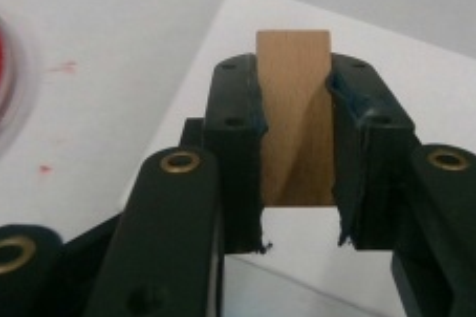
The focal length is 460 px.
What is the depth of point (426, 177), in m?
0.07
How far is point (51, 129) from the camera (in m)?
0.18
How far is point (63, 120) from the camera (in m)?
0.18
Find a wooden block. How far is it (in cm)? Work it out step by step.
Pixel: (298, 118)
Edge pixels: (293, 29), (297, 201)
Span in pixels = √((297 - 293)² + (201 - 29)²) = 172 px
Actual span ≈ 3.8 cm
Distance from the camera = focal length × actual span / span in pixels = 460 × 3.8 / 172 = 10.2 cm
